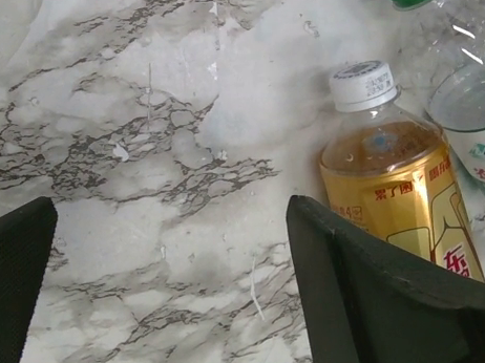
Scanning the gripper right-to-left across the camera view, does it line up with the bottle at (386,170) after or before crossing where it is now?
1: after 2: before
2

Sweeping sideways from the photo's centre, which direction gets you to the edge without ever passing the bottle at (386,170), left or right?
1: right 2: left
2

